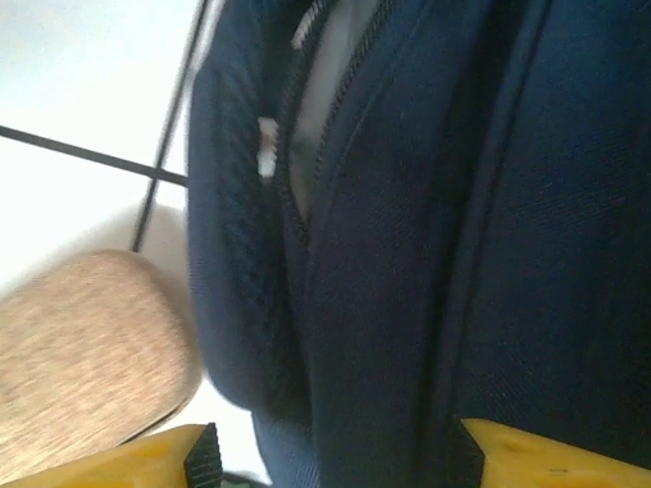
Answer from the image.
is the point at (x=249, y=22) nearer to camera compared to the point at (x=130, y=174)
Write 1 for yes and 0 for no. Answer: 1
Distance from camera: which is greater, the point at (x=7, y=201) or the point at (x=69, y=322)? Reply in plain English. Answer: From the camera's viewpoint, the farther of the point at (x=7, y=201) and the point at (x=69, y=322) is the point at (x=7, y=201).
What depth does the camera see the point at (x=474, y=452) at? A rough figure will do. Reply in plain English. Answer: The distance from the camera to the point at (x=474, y=452) is 3 in.
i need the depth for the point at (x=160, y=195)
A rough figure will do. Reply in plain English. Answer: The point at (x=160, y=195) lies at roughly 7 in from the camera.
